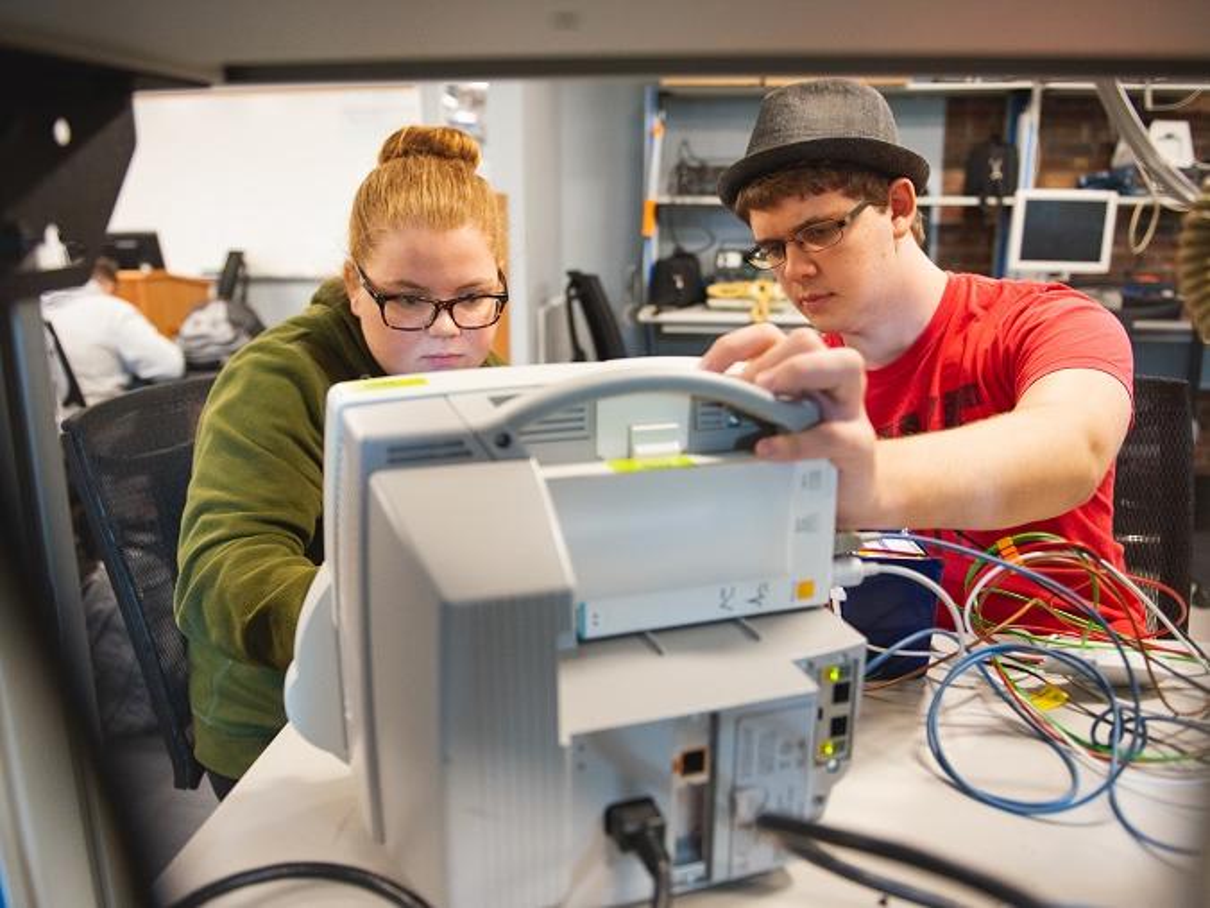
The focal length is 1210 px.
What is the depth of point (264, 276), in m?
4.46
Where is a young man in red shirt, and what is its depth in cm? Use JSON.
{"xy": [919, 348], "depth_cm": 145.3}
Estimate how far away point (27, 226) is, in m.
0.81
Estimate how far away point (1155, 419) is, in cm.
160.0
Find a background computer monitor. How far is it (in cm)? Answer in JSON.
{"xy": [1062, 231], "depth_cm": 340.9}
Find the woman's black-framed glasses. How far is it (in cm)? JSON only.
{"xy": [432, 308], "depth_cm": 123.6}
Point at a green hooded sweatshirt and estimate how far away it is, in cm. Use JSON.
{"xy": [260, 523], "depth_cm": 112.4}
